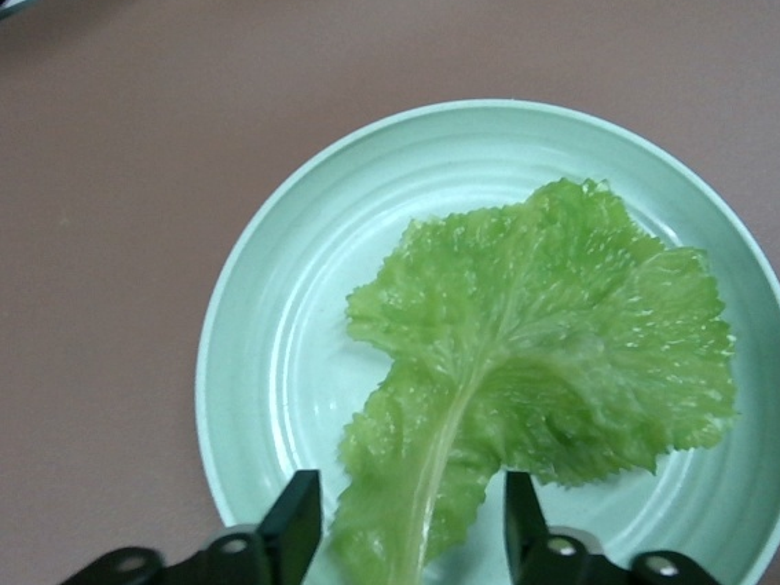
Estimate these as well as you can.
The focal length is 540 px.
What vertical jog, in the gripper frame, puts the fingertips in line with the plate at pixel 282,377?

Up by 4 cm.

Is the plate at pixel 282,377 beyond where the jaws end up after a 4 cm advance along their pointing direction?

No.

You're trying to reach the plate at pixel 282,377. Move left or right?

Left.

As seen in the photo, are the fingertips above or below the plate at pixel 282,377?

Below.

